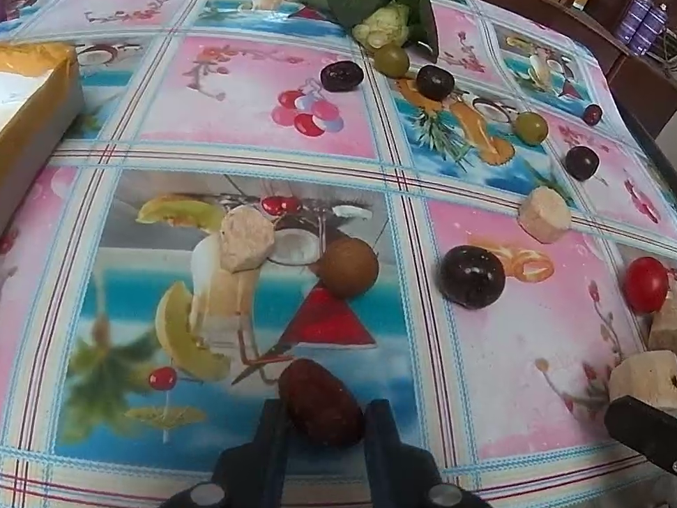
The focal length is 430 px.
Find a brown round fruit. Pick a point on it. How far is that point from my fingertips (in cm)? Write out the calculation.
Where the fingertips would meet: pixel (322, 414), depth: about 13.1 cm
Brown round fruit: pixel (348, 269), depth: about 15.1 cm
Forward = object depth - fingertip depth = 15.1 - 13.1 = 2.0 cm
Right of the fingertips: about 0.9 cm
Down from the fingertips: about -4.7 cm
Straight-line distance = sqrt(forward^2 + right^2 + down^2) = sqrt(2.0^2 + 0.9^2 + (-4.7)^2) = 5.2 cm
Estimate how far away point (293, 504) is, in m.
0.122
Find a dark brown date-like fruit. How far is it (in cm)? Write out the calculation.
Location: (320, 405)
Edges: (282, 371), (355, 444)
Size in the image = sqrt((355 - 282)^2 + (444 - 371)^2) = 103 px
Actual size: about 3.1 cm
Depth = focal length * actual size / size in the image = 430 * 3.1 / 103 = 12.9 cm
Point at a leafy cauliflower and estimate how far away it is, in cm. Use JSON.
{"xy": [386, 10], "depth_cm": 26.6}
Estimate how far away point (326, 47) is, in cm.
28.0
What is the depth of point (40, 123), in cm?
14.5
